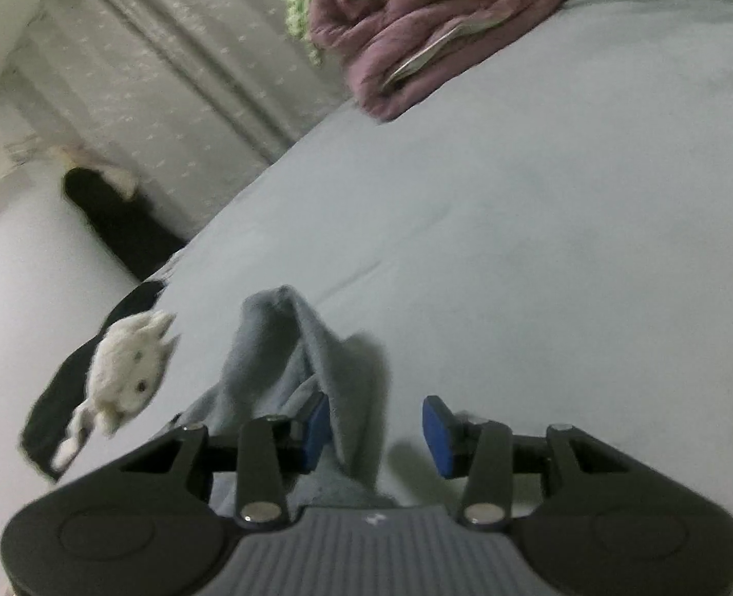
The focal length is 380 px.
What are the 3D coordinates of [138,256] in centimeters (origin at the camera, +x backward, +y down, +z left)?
(-207.9, -26.9, 144.4)

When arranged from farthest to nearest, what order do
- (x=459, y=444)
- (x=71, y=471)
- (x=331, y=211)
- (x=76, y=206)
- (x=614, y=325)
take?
(x=76, y=206) → (x=71, y=471) → (x=331, y=211) → (x=614, y=325) → (x=459, y=444)

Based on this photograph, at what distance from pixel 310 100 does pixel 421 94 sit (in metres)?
1.583

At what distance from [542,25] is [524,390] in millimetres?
611

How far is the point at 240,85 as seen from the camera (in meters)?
1.778

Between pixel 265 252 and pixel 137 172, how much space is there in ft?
6.852

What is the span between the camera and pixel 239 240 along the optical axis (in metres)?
0.714

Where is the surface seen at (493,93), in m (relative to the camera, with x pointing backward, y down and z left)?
(-0.370, -0.233, -0.143)

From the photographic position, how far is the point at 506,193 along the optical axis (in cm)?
23.5

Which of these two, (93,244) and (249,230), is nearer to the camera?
(249,230)

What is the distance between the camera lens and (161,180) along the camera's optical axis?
6.717ft

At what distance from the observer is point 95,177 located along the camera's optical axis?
1843 millimetres

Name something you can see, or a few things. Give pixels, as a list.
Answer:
- shirt (293,350)

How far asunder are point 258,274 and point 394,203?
0.740 feet

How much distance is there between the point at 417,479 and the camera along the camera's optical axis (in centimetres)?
14.2

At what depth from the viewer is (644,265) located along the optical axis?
13.2 cm

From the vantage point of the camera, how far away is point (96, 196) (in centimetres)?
184.7

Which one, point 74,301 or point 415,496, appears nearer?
point 415,496
